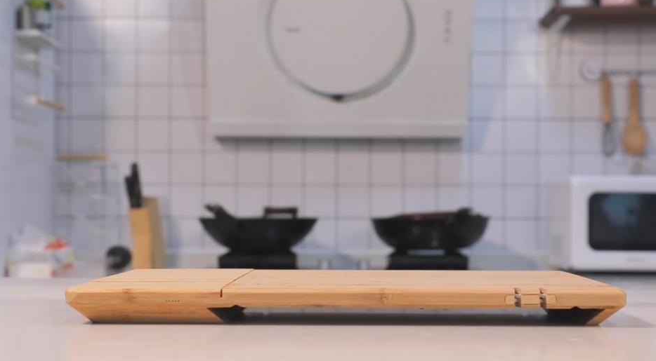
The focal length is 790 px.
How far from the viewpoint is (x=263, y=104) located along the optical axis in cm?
244

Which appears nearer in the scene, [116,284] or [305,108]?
[116,284]

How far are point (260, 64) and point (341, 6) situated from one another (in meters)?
0.30

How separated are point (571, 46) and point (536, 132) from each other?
0.31 m

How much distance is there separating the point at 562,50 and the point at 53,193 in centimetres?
175

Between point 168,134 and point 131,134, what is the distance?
0.40ft

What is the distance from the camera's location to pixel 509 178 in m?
2.62

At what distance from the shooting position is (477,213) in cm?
259

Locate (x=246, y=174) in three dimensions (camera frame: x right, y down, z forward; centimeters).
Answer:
(-27, -2, 263)

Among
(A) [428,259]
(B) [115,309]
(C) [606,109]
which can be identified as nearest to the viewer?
(B) [115,309]

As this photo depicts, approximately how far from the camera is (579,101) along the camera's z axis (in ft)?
8.61

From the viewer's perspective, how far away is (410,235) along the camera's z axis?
221 cm

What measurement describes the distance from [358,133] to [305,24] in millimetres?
380

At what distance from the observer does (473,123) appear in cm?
263

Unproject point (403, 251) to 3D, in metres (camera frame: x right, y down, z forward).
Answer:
(0.22, 0.20, 2.26)

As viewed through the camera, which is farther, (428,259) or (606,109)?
(606,109)

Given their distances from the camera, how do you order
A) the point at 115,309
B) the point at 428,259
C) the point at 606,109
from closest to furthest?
the point at 115,309 → the point at 428,259 → the point at 606,109

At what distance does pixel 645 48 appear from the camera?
2622mm

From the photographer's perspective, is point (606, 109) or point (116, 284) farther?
point (606, 109)

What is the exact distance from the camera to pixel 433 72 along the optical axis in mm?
2419

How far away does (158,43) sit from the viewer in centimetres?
263

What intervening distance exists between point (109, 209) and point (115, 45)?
55 centimetres

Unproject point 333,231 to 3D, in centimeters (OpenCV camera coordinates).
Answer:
(2, 17, 262)
